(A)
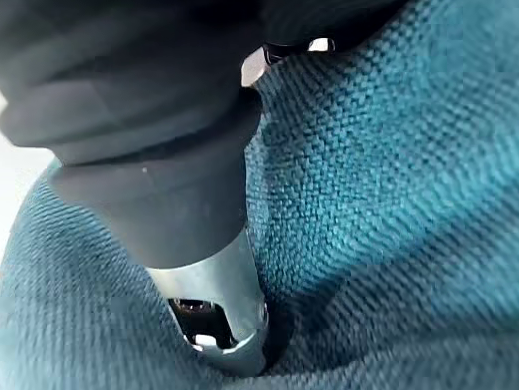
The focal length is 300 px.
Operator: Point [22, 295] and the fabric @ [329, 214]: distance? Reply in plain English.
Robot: approx 8.6 centimeters
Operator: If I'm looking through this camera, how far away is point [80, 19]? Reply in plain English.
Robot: Around 3.5 centimeters.
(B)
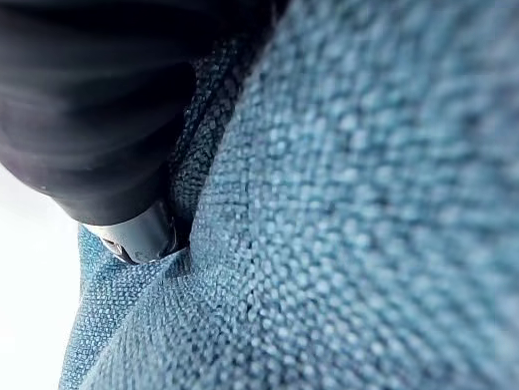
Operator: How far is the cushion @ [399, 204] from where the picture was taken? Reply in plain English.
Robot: Around 3.3 centimeters.
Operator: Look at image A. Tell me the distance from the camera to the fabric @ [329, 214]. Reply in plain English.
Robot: That's 6.8 centimeters.
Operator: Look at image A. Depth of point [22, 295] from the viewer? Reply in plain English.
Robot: I'd say 7.9 centimeters.
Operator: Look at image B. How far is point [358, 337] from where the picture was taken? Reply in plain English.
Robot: It's roughly 3.6 centimeters from the lens.
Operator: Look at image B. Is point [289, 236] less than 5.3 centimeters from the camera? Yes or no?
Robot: yes
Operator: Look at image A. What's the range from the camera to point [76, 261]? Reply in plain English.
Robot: The camera is 7.5 centimeters from point [76, 261].
